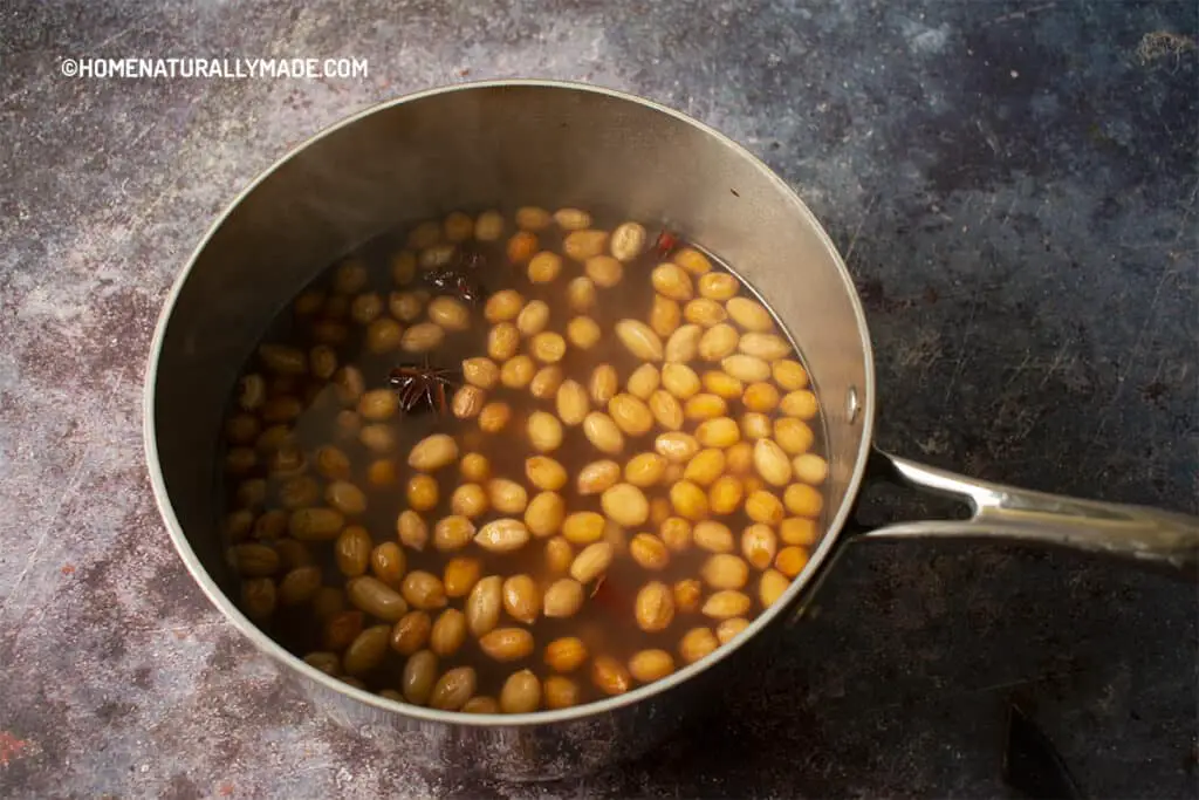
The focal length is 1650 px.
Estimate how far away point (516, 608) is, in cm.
54.5
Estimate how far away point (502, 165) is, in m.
0.603
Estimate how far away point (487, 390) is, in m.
0.589
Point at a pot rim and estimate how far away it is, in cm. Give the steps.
Position in the image: (556, 713)
Endpoints: (155, 473), (875, 408)
Size in pixels = √((875 - 155)² + (473 - 408)²) = 723 px
True size ≈ 20.5 cm
Distance from the camera = focal length × true size / size in pixels = 1650 × 20.5 / 723 = 46.8 cm
